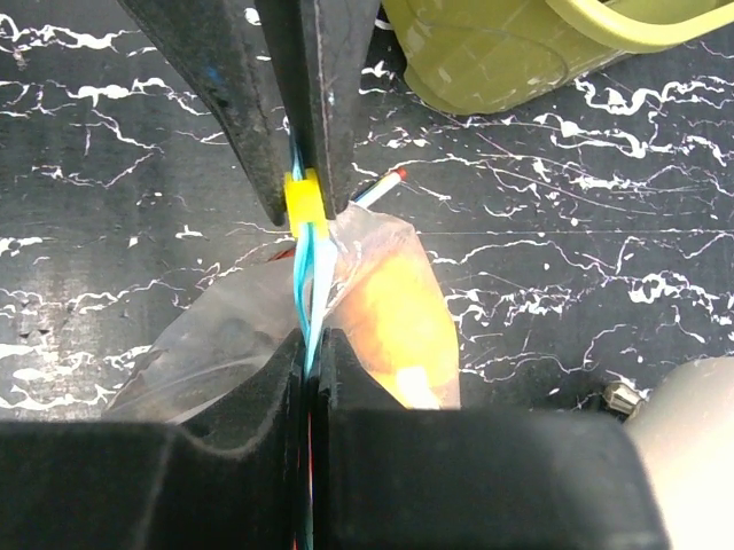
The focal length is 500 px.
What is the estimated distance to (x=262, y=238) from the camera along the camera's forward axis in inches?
13.24

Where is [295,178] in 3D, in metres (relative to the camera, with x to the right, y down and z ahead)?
(-0.016, -0.021, 0.110)

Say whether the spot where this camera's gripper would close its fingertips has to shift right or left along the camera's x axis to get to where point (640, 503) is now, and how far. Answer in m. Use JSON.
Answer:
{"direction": "right", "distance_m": 0.033}

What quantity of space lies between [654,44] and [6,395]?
393 mm

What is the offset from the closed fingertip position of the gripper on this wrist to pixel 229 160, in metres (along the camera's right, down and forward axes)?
(-0.077, -0.096, 0.184)

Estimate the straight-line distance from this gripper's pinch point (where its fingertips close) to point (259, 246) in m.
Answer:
0.199

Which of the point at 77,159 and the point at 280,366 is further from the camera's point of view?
the point at 77,159

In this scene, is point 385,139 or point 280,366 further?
point 385,139

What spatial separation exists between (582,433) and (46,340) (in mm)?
330

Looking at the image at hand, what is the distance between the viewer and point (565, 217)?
427mm

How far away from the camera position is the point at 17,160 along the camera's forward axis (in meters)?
0.288

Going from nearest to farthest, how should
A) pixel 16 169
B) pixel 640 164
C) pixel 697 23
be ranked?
pixel 697 23 → pixel 16 169 → pixel 640 164

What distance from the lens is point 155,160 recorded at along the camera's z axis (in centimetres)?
31.6

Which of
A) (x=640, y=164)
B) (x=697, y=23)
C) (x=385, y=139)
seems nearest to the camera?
(x=697, y=23)

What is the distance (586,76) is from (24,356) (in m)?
0.481

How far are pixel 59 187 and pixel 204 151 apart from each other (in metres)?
0.092

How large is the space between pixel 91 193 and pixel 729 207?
0.558 meters

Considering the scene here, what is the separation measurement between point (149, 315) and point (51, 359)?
0.062 metres

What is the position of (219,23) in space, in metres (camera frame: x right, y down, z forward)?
(-0.022, -0.037, 0.073)

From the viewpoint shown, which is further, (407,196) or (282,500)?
(407,196)

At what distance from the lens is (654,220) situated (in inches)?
18.14

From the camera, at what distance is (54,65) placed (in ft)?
0.978

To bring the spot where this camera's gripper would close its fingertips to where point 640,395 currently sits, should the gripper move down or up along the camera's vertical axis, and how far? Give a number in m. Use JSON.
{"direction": "down", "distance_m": 0.079}

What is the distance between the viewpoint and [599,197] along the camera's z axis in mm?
440

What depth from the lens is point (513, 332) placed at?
0.401 metres

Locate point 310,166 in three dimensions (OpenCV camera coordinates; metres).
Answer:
(-0.013, -0.024, 0.109)

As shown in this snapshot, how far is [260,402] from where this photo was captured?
0.294ft
